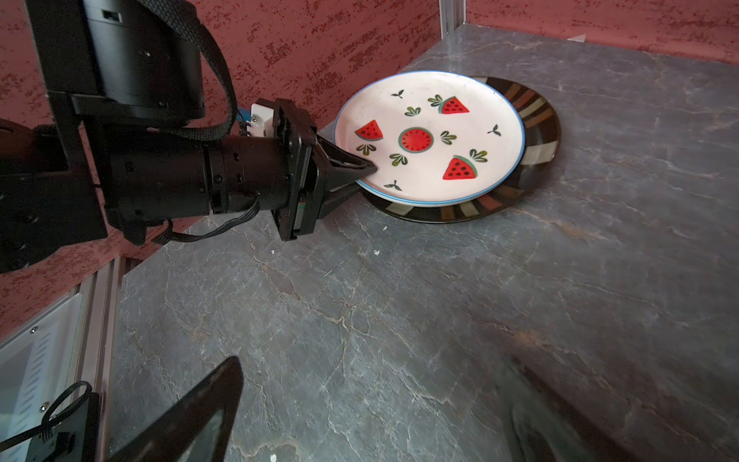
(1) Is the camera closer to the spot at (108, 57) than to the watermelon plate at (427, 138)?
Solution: Yes
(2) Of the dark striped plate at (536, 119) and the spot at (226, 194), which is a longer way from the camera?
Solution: The dark striped plate at (536, 119)
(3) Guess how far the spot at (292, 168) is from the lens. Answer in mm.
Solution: 200 millimetres
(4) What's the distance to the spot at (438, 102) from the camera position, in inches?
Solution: 12.8 inches
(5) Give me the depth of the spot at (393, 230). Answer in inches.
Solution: 11.2 inches
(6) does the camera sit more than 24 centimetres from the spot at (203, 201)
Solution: No
